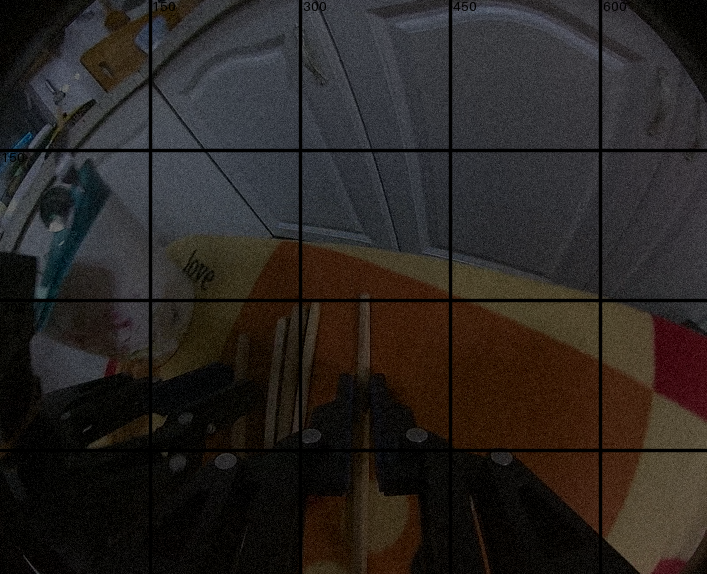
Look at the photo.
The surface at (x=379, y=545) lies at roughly 96 millimeters from the camera.
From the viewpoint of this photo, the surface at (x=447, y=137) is 315 millimeters away.
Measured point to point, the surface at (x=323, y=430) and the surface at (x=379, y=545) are 79 millimeters apart.
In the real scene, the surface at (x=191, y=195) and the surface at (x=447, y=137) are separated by 600 millimeters, point to point.
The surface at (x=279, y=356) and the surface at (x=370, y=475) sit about 81 millimeters from each other.
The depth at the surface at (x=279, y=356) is 149 millimeters.
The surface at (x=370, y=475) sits 113 millimeters from the camera.
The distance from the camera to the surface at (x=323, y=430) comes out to 83 millimeters.
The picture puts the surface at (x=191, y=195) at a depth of 552 millimeters.
